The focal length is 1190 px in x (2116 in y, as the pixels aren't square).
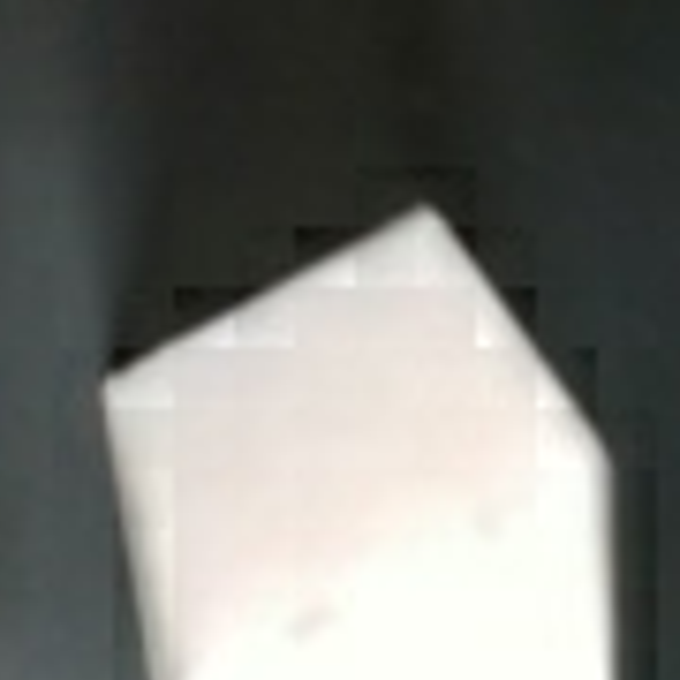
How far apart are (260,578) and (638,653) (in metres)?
0.064

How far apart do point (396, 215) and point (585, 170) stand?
0.020m

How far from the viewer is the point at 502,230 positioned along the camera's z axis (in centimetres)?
11.7

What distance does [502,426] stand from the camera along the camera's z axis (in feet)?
0.295

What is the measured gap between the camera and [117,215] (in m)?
0.103

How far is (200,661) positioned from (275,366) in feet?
0.074

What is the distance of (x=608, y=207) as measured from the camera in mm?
121

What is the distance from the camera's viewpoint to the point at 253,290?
10.9cm

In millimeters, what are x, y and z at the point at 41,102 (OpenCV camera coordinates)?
(-25, -11, 100)

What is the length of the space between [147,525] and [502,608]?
0.027 m

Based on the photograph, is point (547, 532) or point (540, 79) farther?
point (540, 79)

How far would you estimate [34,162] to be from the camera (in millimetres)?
100

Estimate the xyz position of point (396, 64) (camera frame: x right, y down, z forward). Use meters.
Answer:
(0.005, -0.014, 0.110)

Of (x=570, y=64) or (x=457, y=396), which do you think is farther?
(x=570, y=64)

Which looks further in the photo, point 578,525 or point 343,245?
point 343,245

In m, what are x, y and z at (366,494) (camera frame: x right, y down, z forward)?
(0.002, 0.006, 0.088)

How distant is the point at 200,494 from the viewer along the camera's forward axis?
0.091m

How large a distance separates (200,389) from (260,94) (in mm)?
16

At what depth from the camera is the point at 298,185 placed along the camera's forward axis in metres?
0.109

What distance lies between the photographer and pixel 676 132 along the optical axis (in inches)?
4.80
